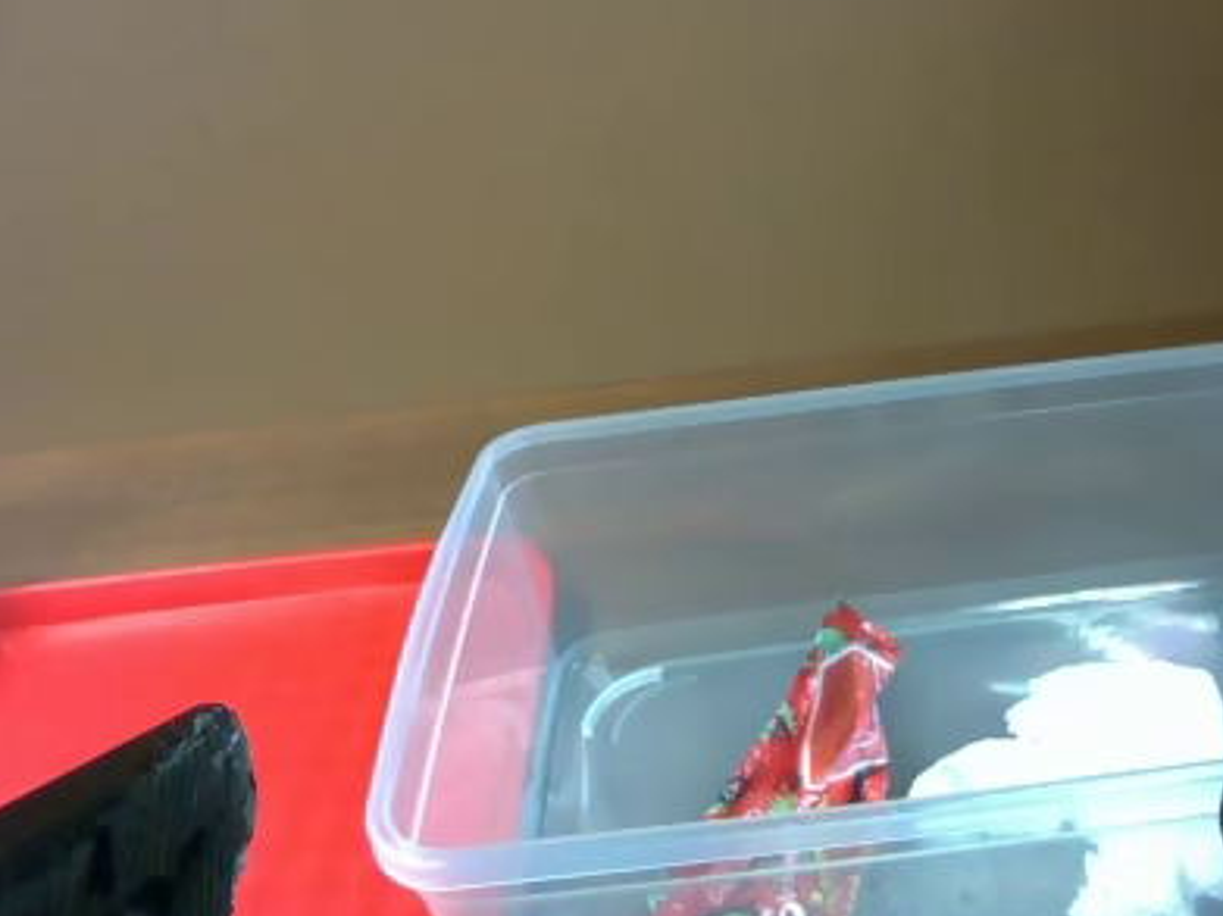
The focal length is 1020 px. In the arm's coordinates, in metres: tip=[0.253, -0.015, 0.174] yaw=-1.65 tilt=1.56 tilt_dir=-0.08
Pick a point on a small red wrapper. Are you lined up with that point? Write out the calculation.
Small red wrapper: at (842, 736)
Where the gripper would land if lowered vertically: below the image
Error right in the image ≈ 0.017 m
Error up in the image ≈ 0.170 m
Image right, in the arm's axes = (cos(yaw), sin(yaw)) = (cos(-1.65), sin(-1.65)) = (-0.079, -0.997)
Image up, in the arm's axes = (-sin(yaw), cos(yaw)) = (0.997, -0.079)
Move = error right × image right + error up × image up = 0.017 × (-0.079, -0.997) + 0.170 × (0.997, -0.079) = (0.168, -0.030) m
New position = tip + move = (0.253, -0.015) + (0.168, -0.030) = (0.421, -0.045) m
Distance to move = √(0.168² + (-0.030)²) = 0.171 m
Lined up (within 0.02 m)? 0.171 ≥ 0.02, so no
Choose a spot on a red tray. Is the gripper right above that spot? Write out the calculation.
Red tray: at (14, 683)
Where the gripper would land if lowered vertically: below the image
Error right in the image ≈ -0.314 m
Error up in the image ≈ 0.246 m
Image right, in the arm's axes = (cos(yaw), sin(yaw)) = (cos(-1.65), sin(-1.65)) = (-0.079, -0.997)
Image up, in the arm's axes = (-sin(yaw), cos(yaw)) = (0.997, -0.079)
Move = error right × image right + error up × image up = -0.314 × (-0.079, -0.997) + 0.246 × (0.997, -0.079) = (0.270, 0.294) m
New position = tip + move = (0.253, -0.015) + (0.270, 0.294) = (0.523, 0.279) m
Distance to move = √(0.270² + 0.294²) = 0.399 m
Lined up (within 0.02 m)? 0.399 ≥ 0.02, so no
